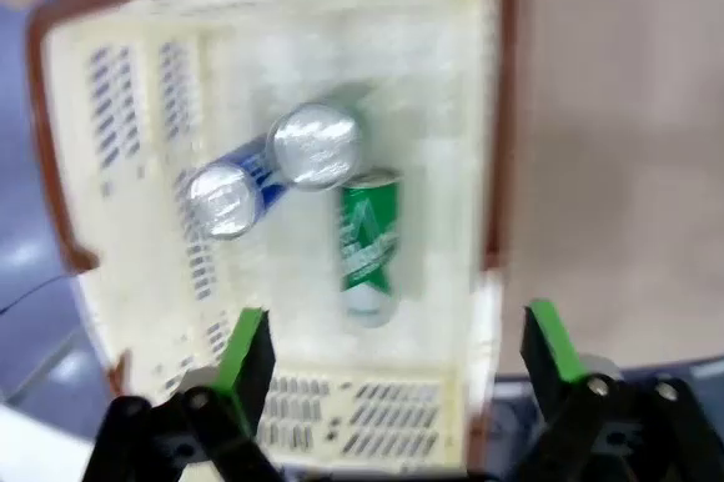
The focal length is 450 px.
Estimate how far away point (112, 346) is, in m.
0.248
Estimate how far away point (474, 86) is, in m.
0.362
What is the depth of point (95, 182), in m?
0.241
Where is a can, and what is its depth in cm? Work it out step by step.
Position in the image: (370, 195)
Opposite edges: (339, 247), (395, 248)
Apparent size = √((395 − 339)² + (248 − 247)²) = 56 px
Actual size ≈ 4.6 cm
Distance from the camera = focal length × actual size ÷ apparent size = 450 × 4.6 ÷ 56 = 37.0 cm
